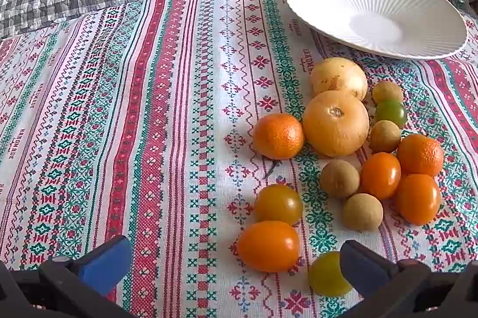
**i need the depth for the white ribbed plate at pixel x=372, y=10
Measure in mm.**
The depth is 348 millimetres.

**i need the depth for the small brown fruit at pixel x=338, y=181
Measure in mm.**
The depth is 212 millimetres.

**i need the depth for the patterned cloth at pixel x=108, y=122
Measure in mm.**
The depth is 288 millimetres.

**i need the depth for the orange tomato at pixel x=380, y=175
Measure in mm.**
The depth is 207 millimetres.

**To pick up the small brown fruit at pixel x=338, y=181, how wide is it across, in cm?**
About 2.7 centimetres.

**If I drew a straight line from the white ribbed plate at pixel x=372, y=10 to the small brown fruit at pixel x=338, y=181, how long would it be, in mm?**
roughly 267 millimetres

